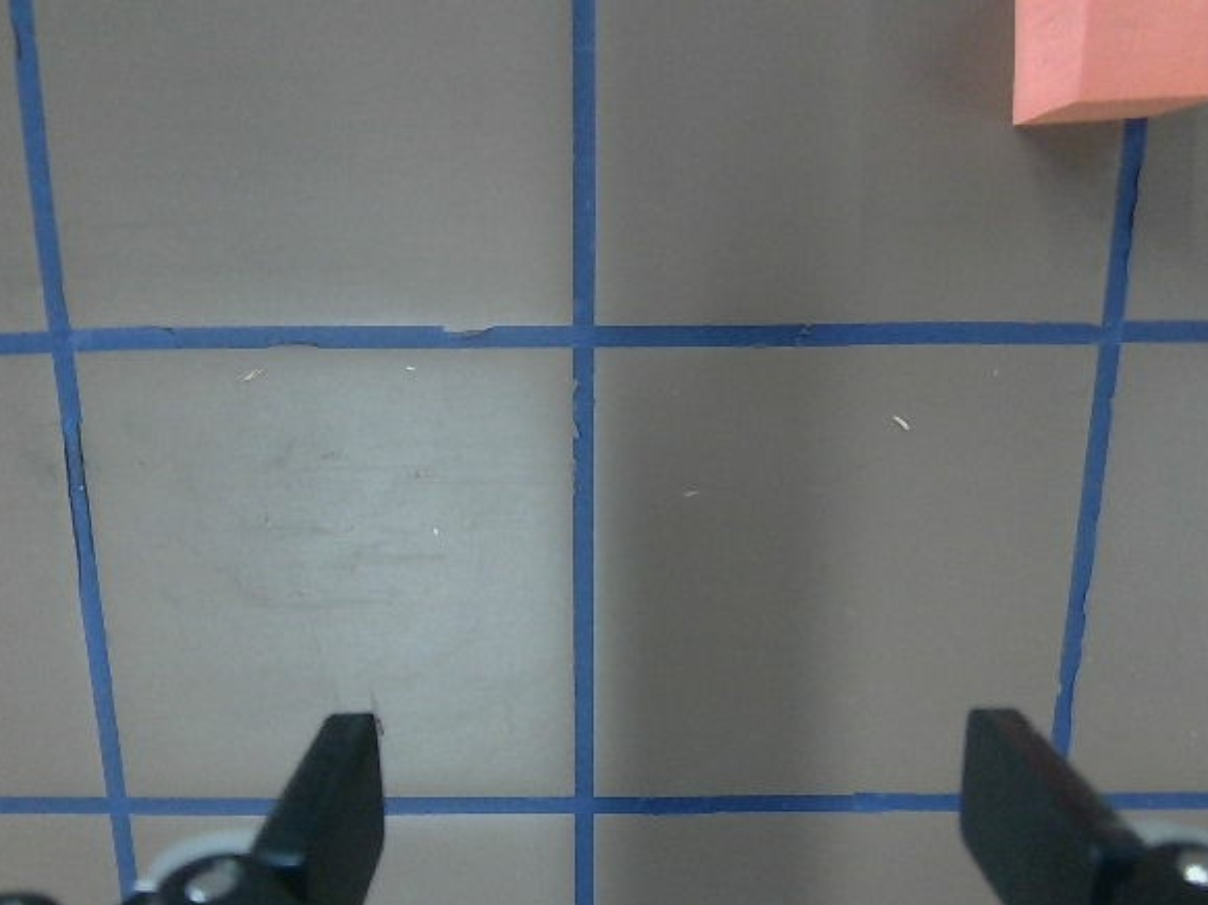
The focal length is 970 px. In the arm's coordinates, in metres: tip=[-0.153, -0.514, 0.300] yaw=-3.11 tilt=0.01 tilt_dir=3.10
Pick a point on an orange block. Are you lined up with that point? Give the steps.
Orange block: pixel (1096, 61)
Going straight down, the gripper lands at: (629, 444)
Offset right in the image ≈ 0.174 m
Offset up in the image ≈ 0.152 m
Image right, in the arm's axes = (cos(yaw), sin(yaw)) = (cos(-3.11), sin(-3.11)) = (-1.000, -0.032)
Image up, in the arm's axes = (-sin(yaw), cos(yaw)) = (0.032, -1.000)
Move = offset right × image right + offset up × image up = 0.174 × (-1.000, -0.032) + 0.152 × (0.032, -1.000) = (-0.169, -0.158) m
Target = tip + move = (-0.153, -0.514) + (-0.169, -0.158) = (-0.322, -0.672) m
Length of the move = √((-0.169)² + (-0.158)²) = 0.231 m
Lined up (within 0.02 m)? 0.231 ≥ 0.02, so no
